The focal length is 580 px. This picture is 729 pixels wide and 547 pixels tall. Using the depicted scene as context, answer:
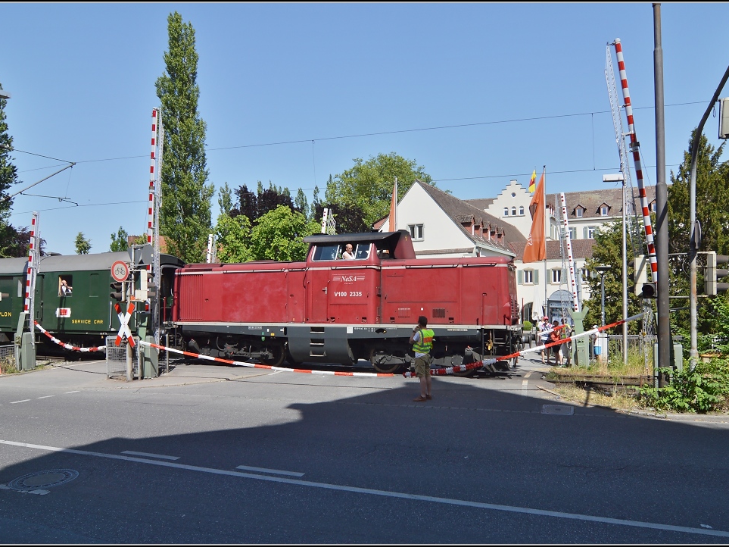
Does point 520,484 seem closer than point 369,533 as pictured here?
No

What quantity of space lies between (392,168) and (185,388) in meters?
57.3

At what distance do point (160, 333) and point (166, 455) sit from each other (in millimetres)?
10902

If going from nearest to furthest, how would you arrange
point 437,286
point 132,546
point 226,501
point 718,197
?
point 132,546 < point 226,501 < point 437,286 < point 718,197

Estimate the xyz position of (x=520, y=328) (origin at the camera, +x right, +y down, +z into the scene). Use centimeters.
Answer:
(435, 153, 1636)

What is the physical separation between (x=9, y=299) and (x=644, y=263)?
68.9ft

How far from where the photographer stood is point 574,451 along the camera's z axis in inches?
323

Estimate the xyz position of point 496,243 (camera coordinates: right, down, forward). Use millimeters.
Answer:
(12128, -2741, 53635)

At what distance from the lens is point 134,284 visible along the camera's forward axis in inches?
641

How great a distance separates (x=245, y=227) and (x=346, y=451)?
23.4 meters

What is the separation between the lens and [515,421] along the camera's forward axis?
1026cm

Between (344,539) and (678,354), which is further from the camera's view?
(678,354)

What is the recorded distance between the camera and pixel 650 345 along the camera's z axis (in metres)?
14.1

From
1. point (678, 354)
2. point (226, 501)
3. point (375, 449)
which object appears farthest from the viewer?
point (678, 354)

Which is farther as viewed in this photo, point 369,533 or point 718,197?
point 718,197

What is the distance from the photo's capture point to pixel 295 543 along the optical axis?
4.99m

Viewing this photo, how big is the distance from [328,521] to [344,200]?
2403 inches

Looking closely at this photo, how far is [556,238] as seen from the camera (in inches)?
2716

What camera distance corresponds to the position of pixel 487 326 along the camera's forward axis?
50.9ft

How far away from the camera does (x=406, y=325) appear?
16.2 metres

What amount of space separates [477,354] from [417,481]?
9.26 metres

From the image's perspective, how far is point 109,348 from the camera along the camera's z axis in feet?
53.7

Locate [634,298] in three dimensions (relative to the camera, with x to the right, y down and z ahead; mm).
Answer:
(10989, 1002, 23918)
